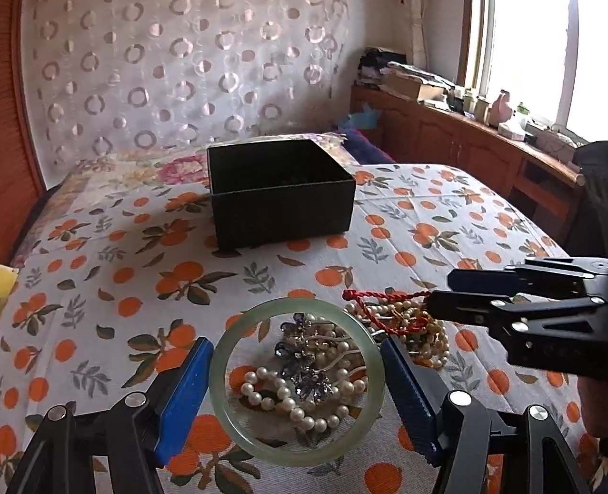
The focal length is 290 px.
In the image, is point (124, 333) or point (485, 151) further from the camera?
point (485, 151)

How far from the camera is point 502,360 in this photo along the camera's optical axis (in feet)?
0.570

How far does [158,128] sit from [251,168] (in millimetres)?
1887

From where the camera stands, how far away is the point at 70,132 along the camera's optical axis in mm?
1467

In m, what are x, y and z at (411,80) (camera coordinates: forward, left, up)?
(1.565, -0.681, 1.068)

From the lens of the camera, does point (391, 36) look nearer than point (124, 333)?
No

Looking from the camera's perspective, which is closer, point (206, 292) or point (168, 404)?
point (168, 404)

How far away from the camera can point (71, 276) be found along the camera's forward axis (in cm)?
21.9

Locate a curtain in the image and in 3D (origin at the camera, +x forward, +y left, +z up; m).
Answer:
[184,51], at (1.531, 0.783, 1.329)

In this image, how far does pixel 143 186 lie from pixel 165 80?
114.5cm

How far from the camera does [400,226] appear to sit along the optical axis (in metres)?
0.309

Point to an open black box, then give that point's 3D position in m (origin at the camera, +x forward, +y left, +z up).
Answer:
(280, 192), at (0.238, 0.019, 0.045)

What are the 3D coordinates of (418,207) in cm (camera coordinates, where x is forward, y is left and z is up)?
(34.7, -14.3, 5.1)

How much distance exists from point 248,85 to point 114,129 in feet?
3.292

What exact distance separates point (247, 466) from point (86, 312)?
0.177 meters

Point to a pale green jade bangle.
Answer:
[223,399]

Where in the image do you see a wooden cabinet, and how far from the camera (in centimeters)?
[465, 142], 131.6 centimeters

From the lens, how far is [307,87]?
6.535 ft

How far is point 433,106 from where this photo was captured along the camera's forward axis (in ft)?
4.977

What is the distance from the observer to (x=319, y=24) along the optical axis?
1705 mm

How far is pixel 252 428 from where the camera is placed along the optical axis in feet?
0.453
